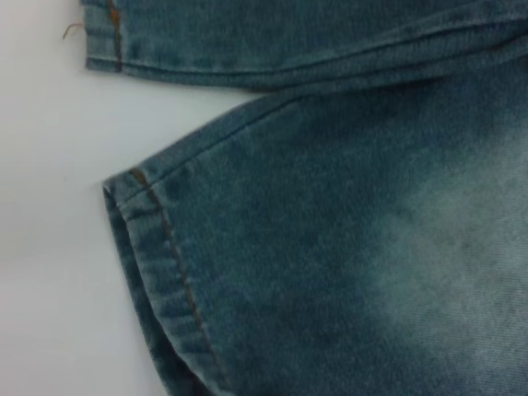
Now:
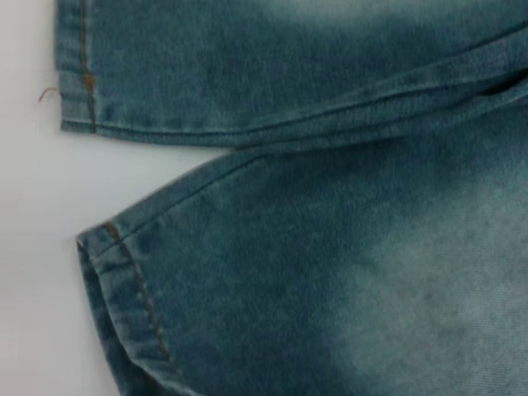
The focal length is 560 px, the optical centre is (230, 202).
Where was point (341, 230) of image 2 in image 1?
[377, 177]
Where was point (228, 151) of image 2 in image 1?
[259, 93]
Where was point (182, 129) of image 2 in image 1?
[212, 68]
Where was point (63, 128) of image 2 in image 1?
[87, 66]
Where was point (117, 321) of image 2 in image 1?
[144, 271]
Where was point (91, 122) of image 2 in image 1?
[117, 59]
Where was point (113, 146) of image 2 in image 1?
[139, 89]
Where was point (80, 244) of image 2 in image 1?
[107, 190]
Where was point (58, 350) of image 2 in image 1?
[84, 296]
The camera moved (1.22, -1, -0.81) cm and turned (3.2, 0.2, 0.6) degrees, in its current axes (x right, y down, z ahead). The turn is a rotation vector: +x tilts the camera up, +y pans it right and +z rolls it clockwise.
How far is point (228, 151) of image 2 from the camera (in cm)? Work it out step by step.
Same point in image 1: (259, 93)
Lens distortion: small
With the camera's turn undone = (259, 93) rotated by (-3.2, -0.2, -0.6) degrees = (256, 125)
Shift in x = 256 - 228 = 28 px
Pixels from centre = 256 - 230 = 26 px
Depth = (focal length * move right - pixels from centre * move ahead) / shift = (560 * 1.22 - 26 * (-0.81)) / 28 = (683.2 - (-21.06)) / 28 = 704.26 / 28 = 25.2 cm
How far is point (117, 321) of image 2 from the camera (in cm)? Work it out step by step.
Same point in image 1: (144, 271)
Lens distortion: small
With the camera's turn undone = (144, 271) rotated by (-3.2, -0.2, -0.6) degrees = (142, 304)
Shift in x = 142 - 117 = 25 px
Pixels from centre = 142 - 230 = -88 px
Depth = (focal length * move right - pixels from centre * move ahead) / shift = (560 * 1.22 - (-88) * (-0.81)) / 25 = (683.2 - 71.28) / 25 = 611.92 / 25 = 24.5 cm
